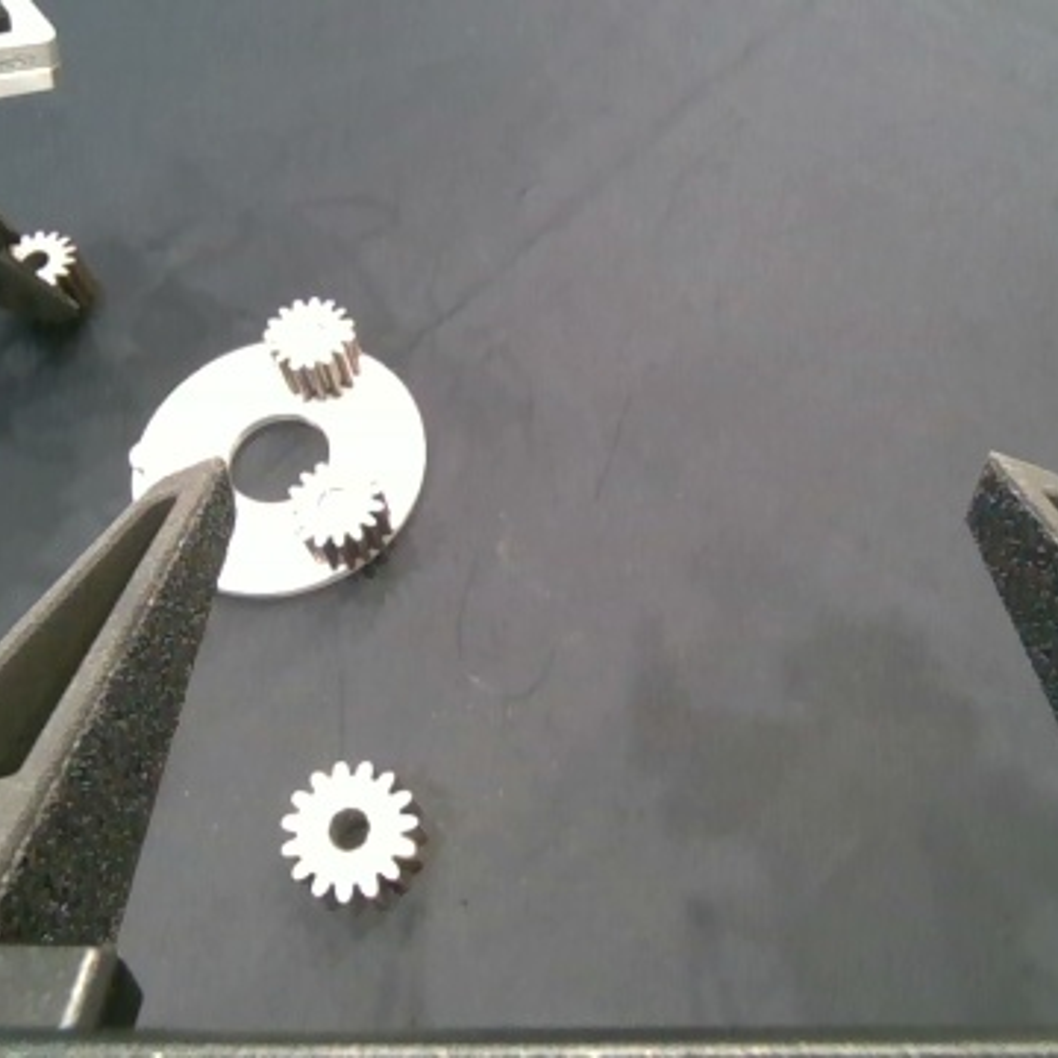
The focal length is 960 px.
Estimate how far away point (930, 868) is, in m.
0.362
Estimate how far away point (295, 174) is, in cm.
54.9
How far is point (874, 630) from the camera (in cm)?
40.6
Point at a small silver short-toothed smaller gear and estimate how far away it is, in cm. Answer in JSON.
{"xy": [310, 339], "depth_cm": 45.1}
